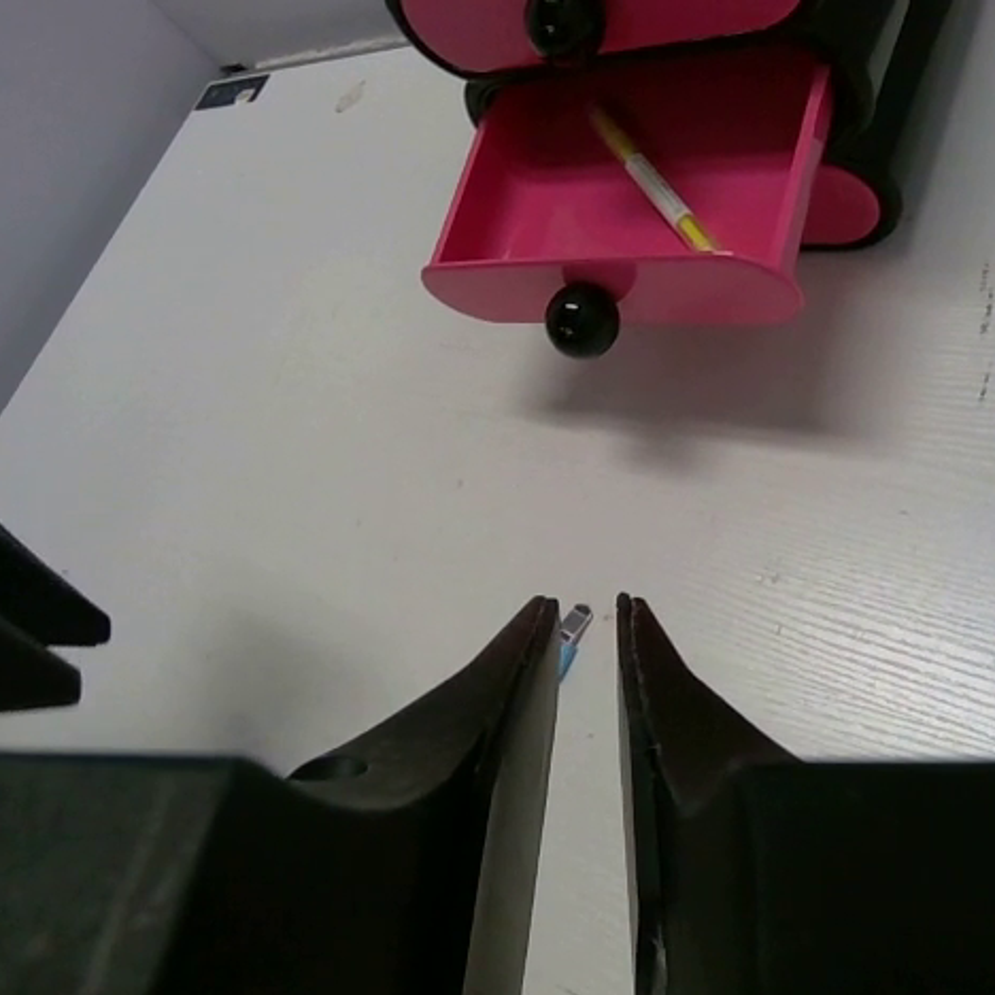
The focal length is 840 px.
1. Edge to edge, how wide is the knob @ [583, 309] in cm?
3.0 cm or so.
2. How much distance separates the camera from the knob @ [583, 309] in cm?
I'd estimate 33.0 cm.
3. Please compute the straight-line distance between the knob @ [583, 309] and the marker @ [638, 169]. (Unit: cm)
8.4 cm or so.
